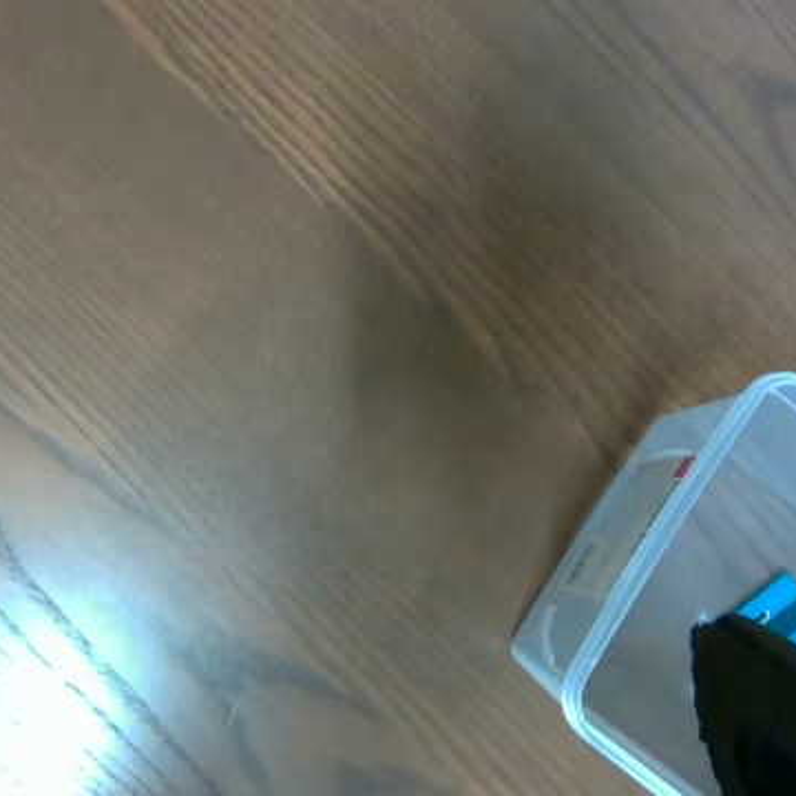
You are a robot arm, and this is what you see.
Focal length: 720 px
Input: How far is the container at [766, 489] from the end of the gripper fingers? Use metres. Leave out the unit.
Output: 0.402
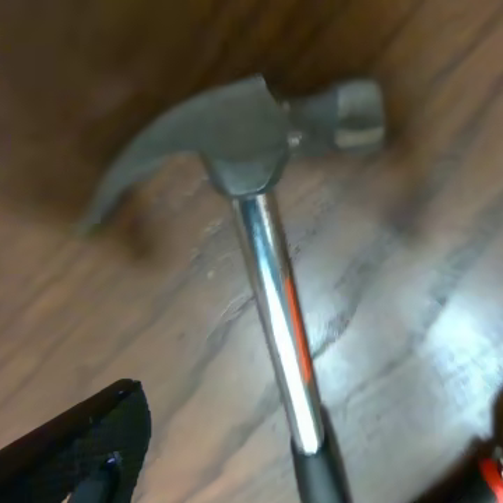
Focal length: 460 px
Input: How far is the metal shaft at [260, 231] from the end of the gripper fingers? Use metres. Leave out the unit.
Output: 0.044
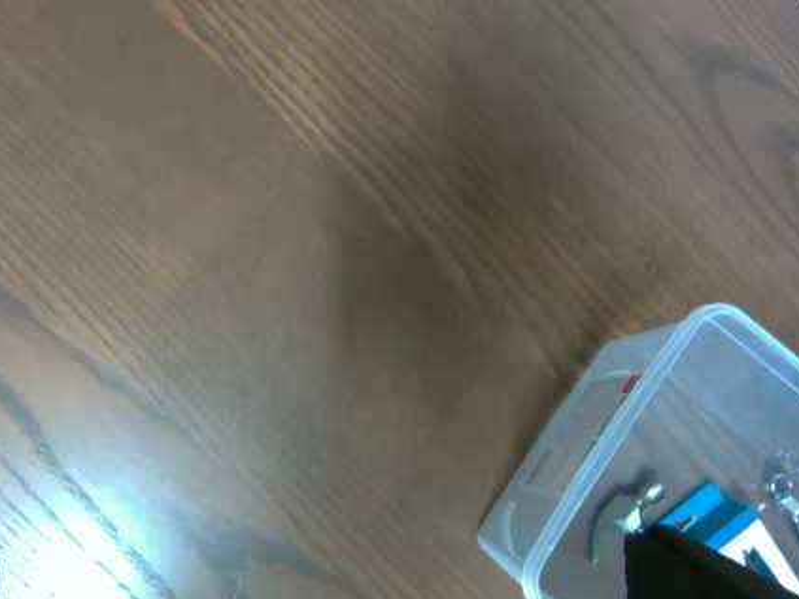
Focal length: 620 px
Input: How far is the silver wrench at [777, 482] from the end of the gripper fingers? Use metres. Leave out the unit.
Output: 0.445
